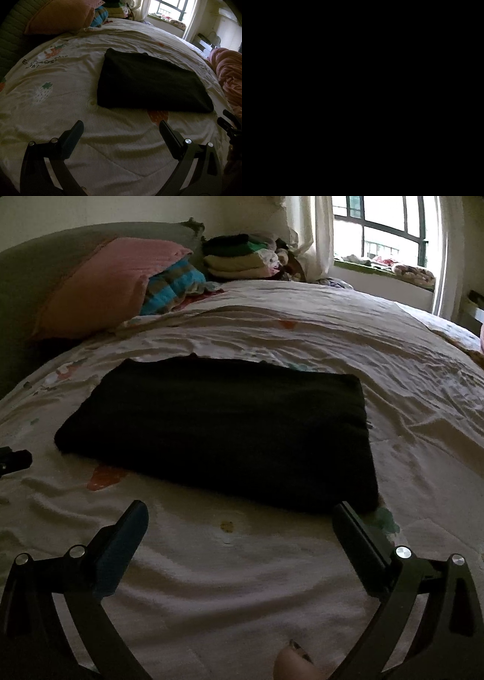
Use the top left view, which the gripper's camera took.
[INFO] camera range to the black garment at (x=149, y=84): 22.1 cm
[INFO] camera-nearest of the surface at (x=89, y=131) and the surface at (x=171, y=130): The surface at (x=171, y=130)
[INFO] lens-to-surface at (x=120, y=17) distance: 116.1 cm
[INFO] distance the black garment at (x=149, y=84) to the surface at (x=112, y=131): 14.1 cm
